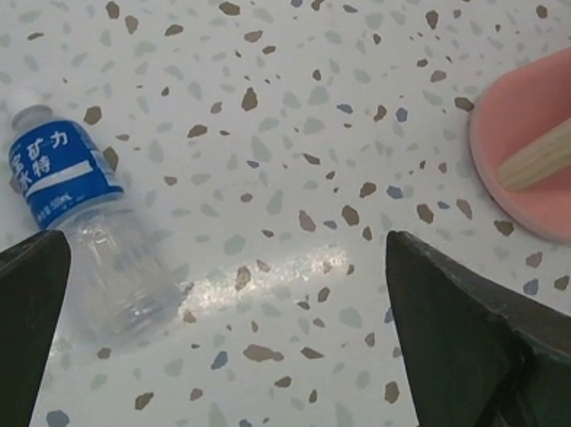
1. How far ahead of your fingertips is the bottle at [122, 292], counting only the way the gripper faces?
12.4 cm
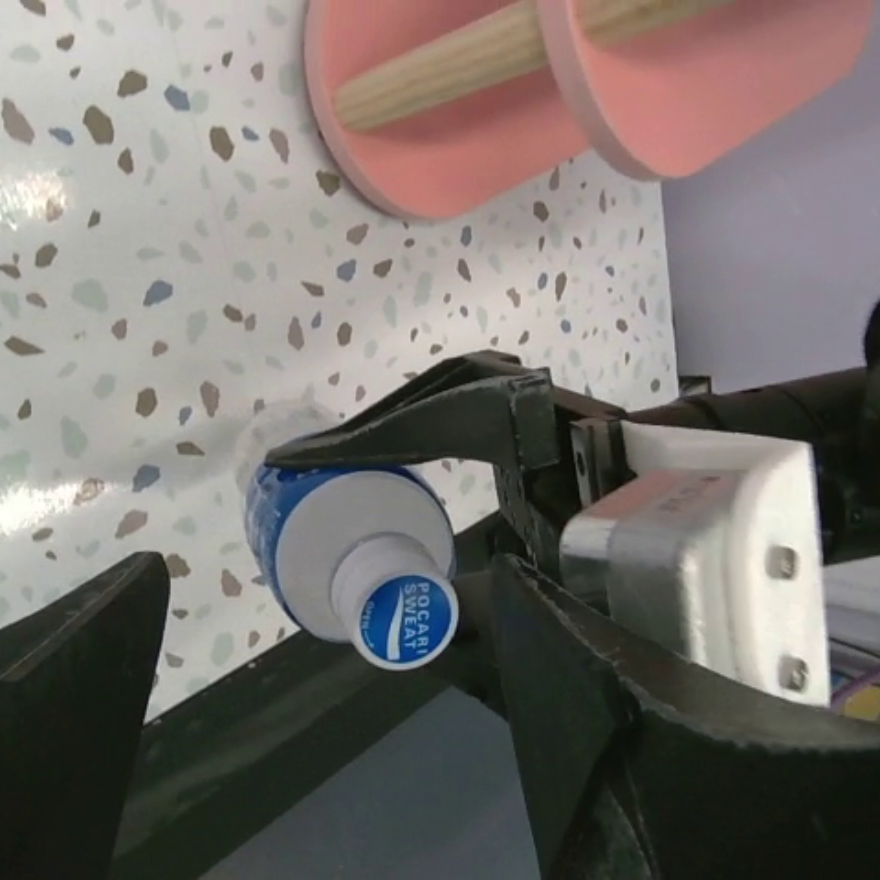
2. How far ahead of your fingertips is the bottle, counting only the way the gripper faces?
3.9 cm
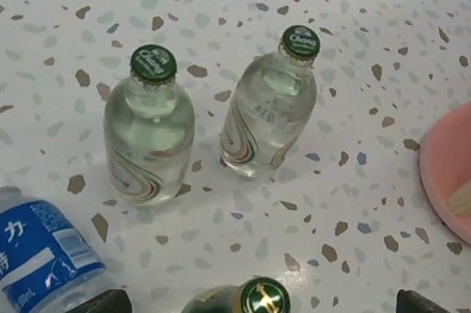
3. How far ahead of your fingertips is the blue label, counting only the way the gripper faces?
11.7 cm
